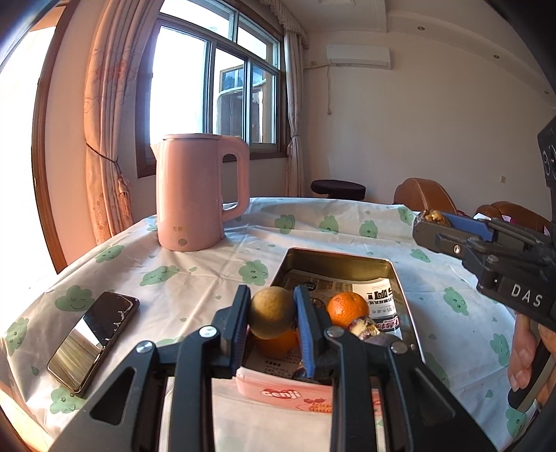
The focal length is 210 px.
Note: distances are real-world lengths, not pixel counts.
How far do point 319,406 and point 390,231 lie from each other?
0.416m

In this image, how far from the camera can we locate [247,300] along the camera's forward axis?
0.108 meters

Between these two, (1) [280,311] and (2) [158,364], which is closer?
(2) [158,364]

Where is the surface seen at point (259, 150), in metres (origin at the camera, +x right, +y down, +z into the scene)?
(-0.120, -0.830, 1.902)

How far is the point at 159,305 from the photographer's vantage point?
23.6 centimetres

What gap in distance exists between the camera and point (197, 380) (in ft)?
0.170

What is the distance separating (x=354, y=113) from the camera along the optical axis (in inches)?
81.63

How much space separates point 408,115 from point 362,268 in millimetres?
2547

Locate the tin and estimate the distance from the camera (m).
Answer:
[393, 278], 0.237 m

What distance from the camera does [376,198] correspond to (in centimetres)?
232.8

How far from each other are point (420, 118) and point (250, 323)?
276.3 centimetres

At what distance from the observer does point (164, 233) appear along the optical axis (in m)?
0.365

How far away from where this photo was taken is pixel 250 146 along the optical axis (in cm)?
182.7

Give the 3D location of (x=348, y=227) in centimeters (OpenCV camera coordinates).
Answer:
(16.8, -2.2, 44.6)

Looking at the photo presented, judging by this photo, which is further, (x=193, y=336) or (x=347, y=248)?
(x=347, y=248)

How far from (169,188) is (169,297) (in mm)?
189

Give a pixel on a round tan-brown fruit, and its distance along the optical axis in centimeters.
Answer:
[271, 312], 9.9 centimeters

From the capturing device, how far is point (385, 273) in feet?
0.870

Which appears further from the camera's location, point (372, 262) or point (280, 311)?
point (372, 262)
